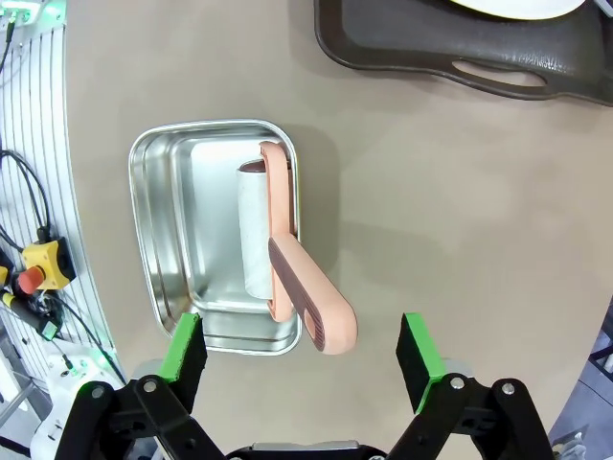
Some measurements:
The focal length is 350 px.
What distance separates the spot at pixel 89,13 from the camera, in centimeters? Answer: 24.0 centimeters, roughly.
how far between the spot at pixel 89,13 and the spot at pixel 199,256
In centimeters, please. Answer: Best guess: 27.4 centimeters.
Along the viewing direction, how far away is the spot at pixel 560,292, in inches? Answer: Its depth is about 11.5 inches.
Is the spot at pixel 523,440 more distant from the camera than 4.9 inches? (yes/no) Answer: No
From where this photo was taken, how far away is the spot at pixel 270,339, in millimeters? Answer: That's 283 millimeters.
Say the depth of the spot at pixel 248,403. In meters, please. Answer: Around 0.375 meters.
